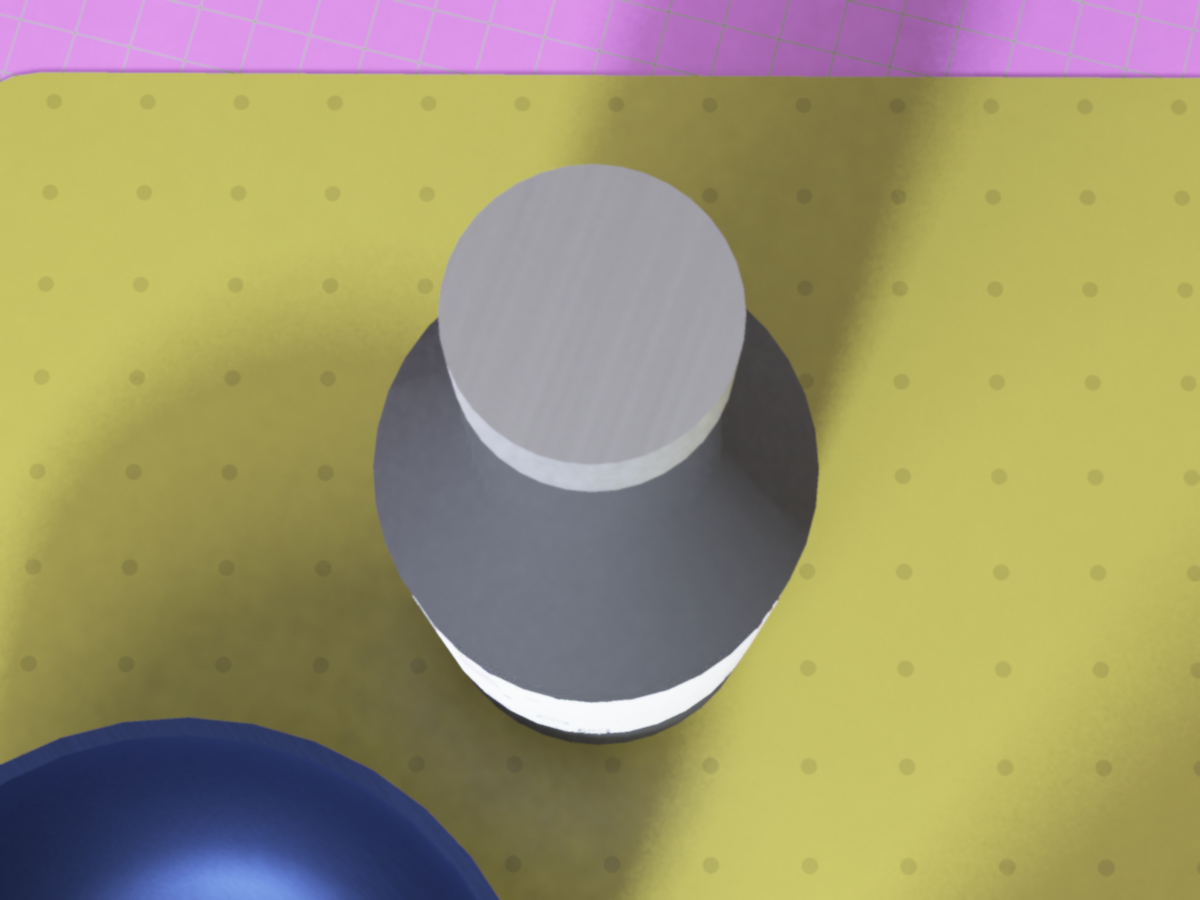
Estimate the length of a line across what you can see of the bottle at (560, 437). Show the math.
True size ≈ 5.9 cm
Opposite edges: (401, 365), (803, 549)
Size in the image = sqrt((803 - 401)^2 + (549 - 365)^2) = 442 px
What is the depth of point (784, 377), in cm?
32.7
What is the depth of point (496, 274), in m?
0.242
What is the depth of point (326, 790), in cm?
42.9
